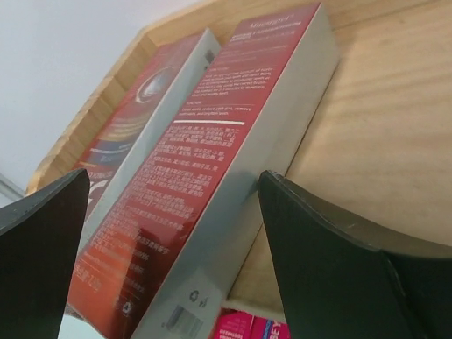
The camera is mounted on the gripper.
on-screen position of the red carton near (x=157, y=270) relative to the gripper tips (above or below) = Below
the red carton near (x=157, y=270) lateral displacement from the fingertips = Left 0.5 cm
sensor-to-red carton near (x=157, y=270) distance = 12.4 cm
